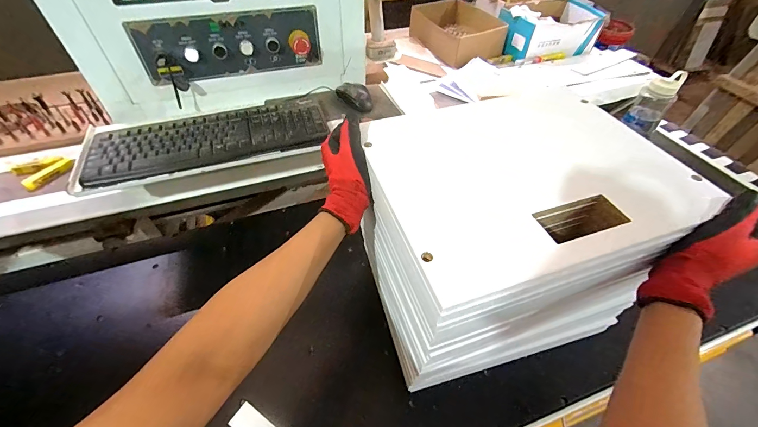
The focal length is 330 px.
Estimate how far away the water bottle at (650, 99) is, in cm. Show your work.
Endpoints: (680, 70), (637, 132)
Real size ~ 21.7 cm
Size in pixels = sqrt((680 - 637)**2 + (132 - 70)**2) = 75 px
Depth = focal length * real size / size in pixels = 330 * 21.7 / 75 = 95.5 cm
